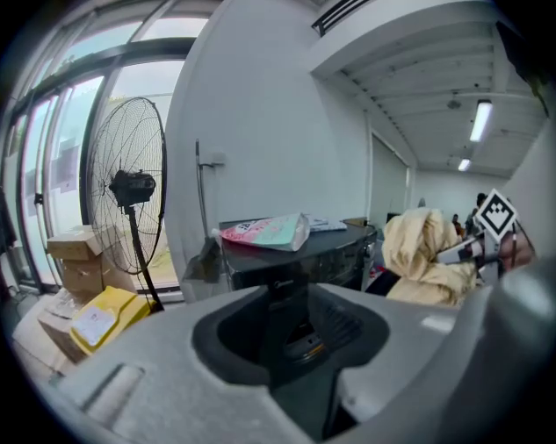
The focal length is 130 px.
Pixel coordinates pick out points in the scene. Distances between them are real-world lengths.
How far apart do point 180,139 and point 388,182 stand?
3.590 metres

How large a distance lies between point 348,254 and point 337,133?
4.944 feet

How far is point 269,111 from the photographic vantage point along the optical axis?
0.896m

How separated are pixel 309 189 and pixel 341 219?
640 mm

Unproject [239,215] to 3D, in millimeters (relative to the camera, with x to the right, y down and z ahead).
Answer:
(-289, -49, 976)

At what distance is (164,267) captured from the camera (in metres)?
1.140

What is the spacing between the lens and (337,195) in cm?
143.8

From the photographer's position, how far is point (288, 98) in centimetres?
93.7

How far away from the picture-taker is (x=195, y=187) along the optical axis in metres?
0.790

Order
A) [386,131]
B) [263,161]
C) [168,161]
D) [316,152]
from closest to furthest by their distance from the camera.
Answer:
1. [168,161]
2. [263,161]
3. [316,152]
4. [386,131]

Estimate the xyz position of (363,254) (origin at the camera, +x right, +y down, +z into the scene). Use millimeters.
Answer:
(321, 127, 442)

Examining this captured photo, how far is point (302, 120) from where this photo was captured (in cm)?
104.8

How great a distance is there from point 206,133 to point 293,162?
720mm

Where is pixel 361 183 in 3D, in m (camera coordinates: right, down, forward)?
(1.186, -0.547, 1.657)

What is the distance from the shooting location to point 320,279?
1.098 feet

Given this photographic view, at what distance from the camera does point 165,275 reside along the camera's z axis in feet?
3.725

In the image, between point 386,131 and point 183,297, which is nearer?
point 183,297

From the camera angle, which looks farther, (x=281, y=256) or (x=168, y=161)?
(x=168, y=161)

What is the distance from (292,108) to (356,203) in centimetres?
140.2

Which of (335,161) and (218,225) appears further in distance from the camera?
(335,161)

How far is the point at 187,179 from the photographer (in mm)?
755

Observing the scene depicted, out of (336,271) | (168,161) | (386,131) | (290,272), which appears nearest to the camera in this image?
(290,272)

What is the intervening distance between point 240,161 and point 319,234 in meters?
0.779
